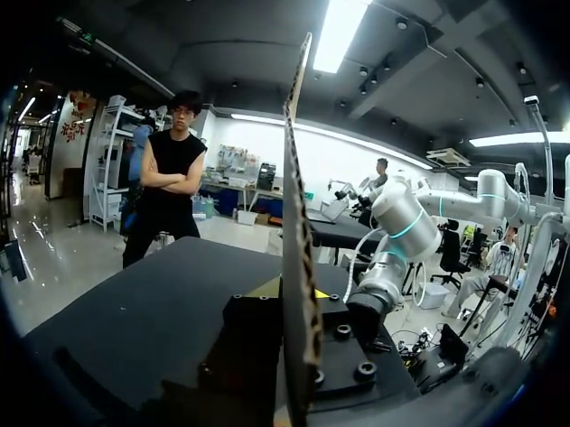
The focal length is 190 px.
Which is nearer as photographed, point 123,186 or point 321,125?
point 123,186

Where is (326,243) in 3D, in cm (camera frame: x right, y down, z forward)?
(29.2, 21.1, 131.4)

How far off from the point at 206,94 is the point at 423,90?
5051 millimetres

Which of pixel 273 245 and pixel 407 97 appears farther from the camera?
pixel 407 97

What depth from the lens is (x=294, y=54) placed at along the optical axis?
2.434 m

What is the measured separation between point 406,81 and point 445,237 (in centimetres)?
248.6

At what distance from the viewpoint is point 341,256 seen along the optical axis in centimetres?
237.3

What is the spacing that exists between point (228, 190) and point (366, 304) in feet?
14.483

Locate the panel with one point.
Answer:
[299,223]

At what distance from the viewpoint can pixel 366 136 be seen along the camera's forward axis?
168.69 inches

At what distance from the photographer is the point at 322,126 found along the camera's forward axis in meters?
4.326

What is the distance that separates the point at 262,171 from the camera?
4.358m

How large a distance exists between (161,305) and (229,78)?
4.870 meters

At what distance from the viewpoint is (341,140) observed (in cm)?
475.1

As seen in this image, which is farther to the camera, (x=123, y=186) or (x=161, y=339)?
(x=123, y=186)

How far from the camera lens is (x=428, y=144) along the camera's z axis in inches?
167.58

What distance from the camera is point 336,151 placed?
188.06 inches

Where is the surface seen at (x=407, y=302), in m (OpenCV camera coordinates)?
(1.437, 1.063, 1.723)
